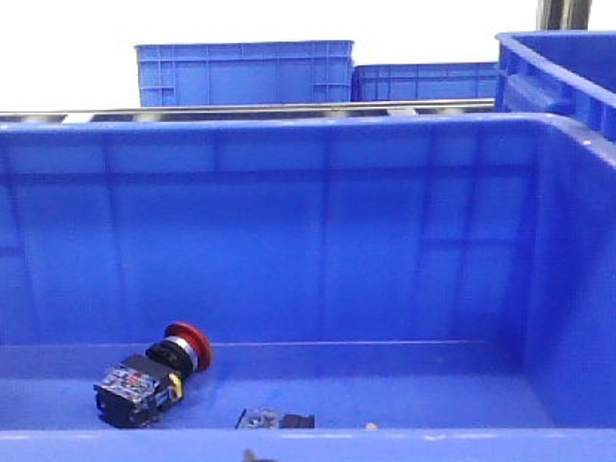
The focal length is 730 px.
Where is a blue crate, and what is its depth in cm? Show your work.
Location: (236, 73)
Edges: (140, 76), (353, 70)
Size in pixels = sqrt((353 - 140)^2 + (76 - 70)^2) = 213 px
Physical size ≈ 42.3 cm
Distance = focal length * physical size / size in pixels = 730 * 42.3 / 213 = 145.0 cm
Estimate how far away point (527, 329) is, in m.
0.479
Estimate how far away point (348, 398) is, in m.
0.469
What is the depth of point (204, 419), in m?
0.455
